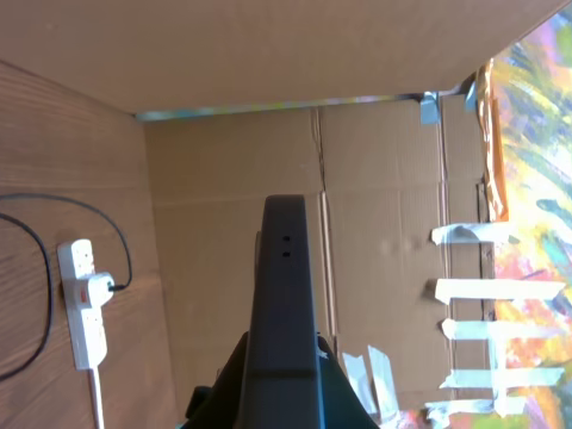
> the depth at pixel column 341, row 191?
Roughly 97.3 centimeters.
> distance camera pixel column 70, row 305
I'd say 60.2 centimeters.
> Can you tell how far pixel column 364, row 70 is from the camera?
Close to 68.6 centimeters.
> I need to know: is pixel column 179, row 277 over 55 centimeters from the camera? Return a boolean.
true
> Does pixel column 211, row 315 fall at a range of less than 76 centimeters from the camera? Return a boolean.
false
